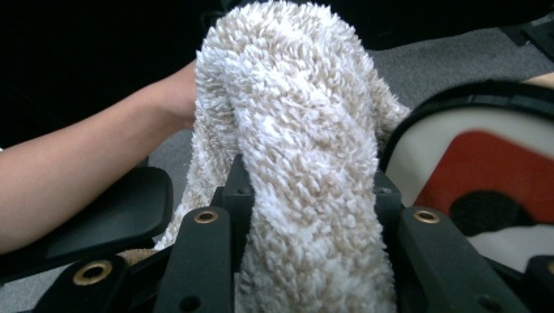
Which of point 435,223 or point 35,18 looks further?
point 35,18

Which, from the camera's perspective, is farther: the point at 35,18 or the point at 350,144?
the point at 35,18

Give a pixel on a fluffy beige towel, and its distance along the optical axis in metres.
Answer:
(294, 118), 0.081 metres

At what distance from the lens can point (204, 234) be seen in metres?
0.066

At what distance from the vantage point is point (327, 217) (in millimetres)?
71

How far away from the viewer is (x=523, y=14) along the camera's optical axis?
1013 mm

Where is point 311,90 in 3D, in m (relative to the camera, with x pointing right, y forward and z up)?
(0.010, 0.082, 0.019)

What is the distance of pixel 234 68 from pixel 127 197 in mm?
278

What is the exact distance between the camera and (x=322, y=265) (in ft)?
0.220

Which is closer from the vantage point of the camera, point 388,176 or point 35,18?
point 388,176

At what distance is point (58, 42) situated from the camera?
1.002 meters

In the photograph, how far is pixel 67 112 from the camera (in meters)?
1.145

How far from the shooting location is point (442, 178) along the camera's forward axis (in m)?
0.085

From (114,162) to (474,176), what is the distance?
0.291m

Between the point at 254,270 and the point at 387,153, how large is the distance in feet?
0.160

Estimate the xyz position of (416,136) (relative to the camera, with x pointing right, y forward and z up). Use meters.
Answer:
(0.042, 0.085, 0.006)

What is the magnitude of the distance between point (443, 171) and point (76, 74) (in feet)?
4.566

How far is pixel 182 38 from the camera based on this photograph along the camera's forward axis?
1.009 metres
